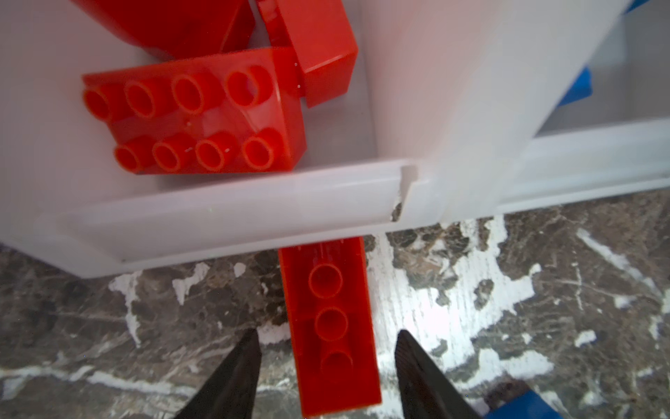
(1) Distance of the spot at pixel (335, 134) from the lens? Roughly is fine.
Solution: The depth of the spot at pixel (335, 134) is 11 cm.
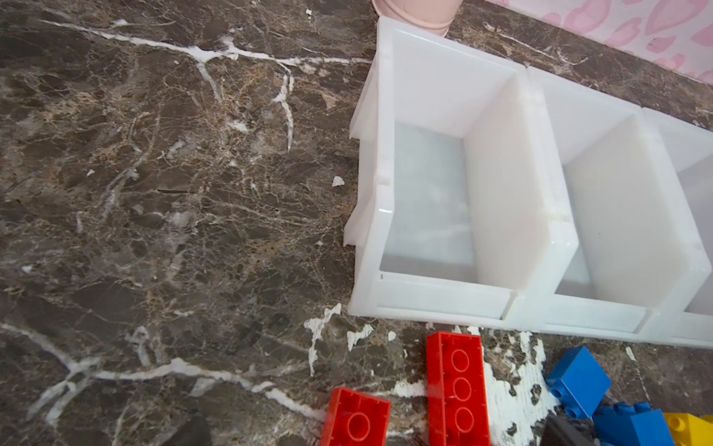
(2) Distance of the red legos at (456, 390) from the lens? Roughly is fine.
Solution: The depth of the red legos at (456, 390) is 21 cm.
